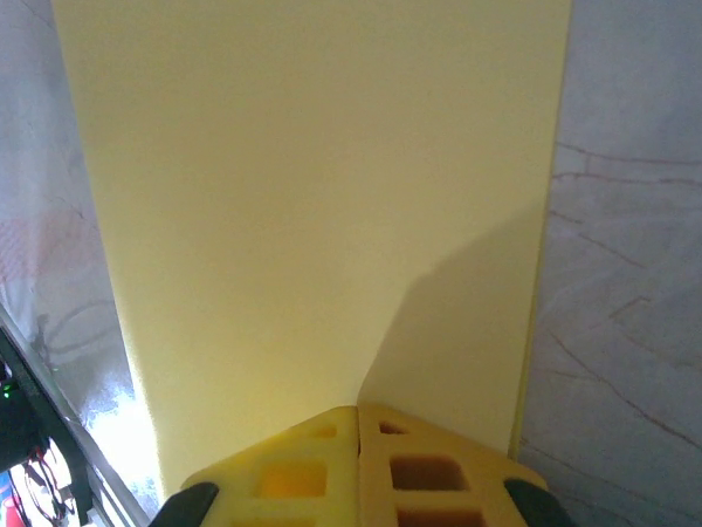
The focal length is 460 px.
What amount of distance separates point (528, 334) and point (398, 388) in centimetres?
2.8

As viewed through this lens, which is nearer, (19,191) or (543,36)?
(543,36)

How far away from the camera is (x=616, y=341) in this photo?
56 millimetres

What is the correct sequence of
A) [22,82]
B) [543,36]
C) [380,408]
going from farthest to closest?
[22,82]
[380,408]
[543,36]

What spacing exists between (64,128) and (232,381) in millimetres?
117

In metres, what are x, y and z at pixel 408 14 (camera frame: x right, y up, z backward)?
(0.008, 0.034, -0.062)

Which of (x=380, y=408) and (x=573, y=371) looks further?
(x=380, y=408)

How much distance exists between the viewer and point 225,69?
93mm

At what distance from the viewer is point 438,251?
0.070m

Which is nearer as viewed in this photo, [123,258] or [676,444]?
[676,444]

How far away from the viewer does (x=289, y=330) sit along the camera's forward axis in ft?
0.333

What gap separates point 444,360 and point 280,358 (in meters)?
0.046

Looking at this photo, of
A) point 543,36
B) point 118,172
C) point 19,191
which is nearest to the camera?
point 543,36

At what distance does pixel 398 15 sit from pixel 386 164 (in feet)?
0.069

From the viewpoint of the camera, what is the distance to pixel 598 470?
0.062 meters

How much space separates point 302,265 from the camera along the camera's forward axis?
0.093 meters

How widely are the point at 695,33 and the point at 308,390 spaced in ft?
0.290

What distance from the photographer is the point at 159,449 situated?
0.185 m

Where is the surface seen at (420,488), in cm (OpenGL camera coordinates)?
(1.1, -3.6, -7.3)

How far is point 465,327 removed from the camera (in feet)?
0.230

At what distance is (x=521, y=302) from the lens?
6.3 cm

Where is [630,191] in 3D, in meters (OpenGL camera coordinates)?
(0.031, 0.008, -0.051)

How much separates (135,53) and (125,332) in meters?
0.105
